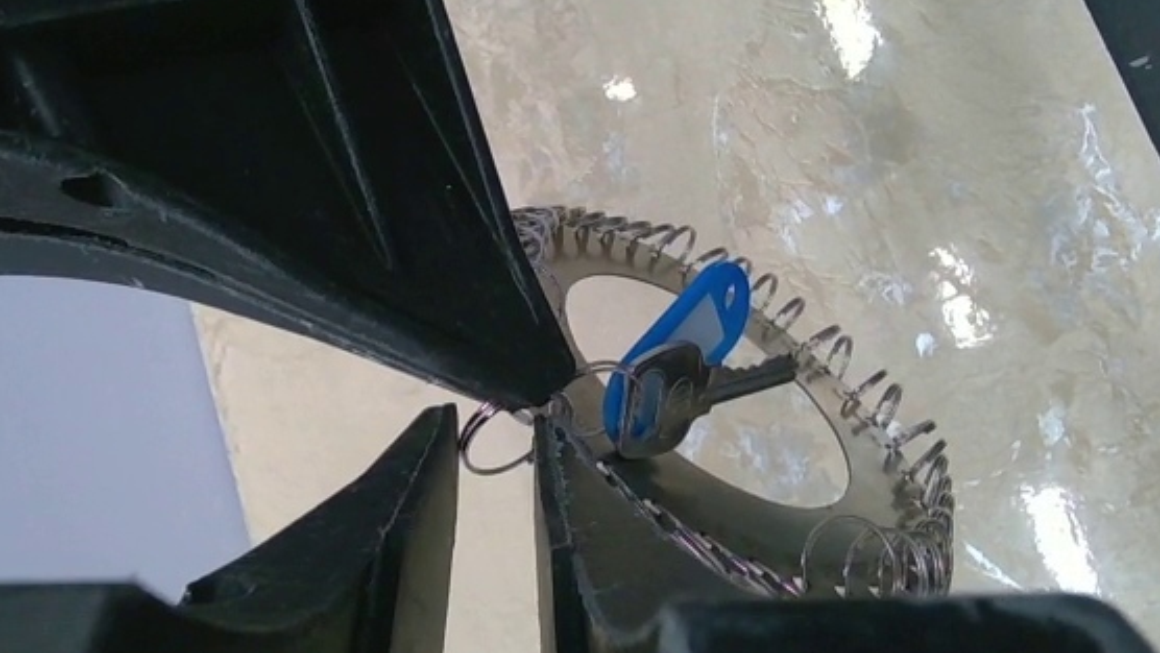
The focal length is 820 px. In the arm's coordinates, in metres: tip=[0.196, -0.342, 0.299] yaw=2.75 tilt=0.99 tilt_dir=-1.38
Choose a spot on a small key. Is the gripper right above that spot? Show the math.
Small key: pixel (681, 389)
Where the gripper would land: (921, 313)
Offset right in the picture ~ 0.021 m, after correcting for the viewing angle (in raw pixels, the point is left of the landing spot)
Offset up in the picture ~ 0.004 m
Picture right, in the arm's axes = (cos(yaw), sin(yaw)) = (cos(2.75), sin(2.75)) = (-0.924, 0.382)
Picture up, in the arm's axes = (-sin(yaw), cos(yaw)) = (-0.382, -0.924)
Move = offset right * picture right + offset up * picture up = 0.021 * (-0.924, 0.382) + 0.004 * (-0.382, -0.924) = (-0.021, 0.004) m
Target = tip + move = (0.196, -0.342) + (-0.021, 0.004) = (0.175, -0.338) m
Distance to move = sqrt((-0.021)**2 + 0.004**2) = 0.021 m
Lined up (within 0.02 m)? 0.021 >= 0.02, so no
